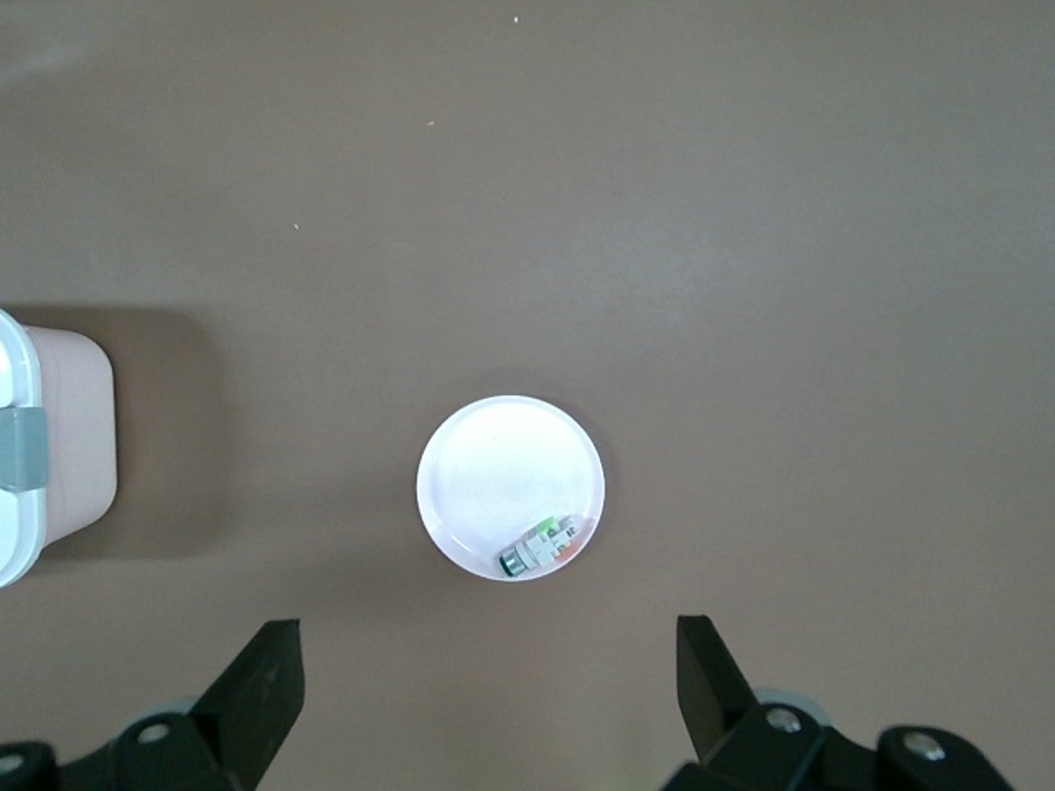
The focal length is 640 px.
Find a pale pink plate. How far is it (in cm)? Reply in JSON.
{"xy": [497, 462], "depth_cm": 64.2}
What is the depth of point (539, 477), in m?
0.64
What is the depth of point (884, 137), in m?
0.62
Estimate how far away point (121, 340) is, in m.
0.64
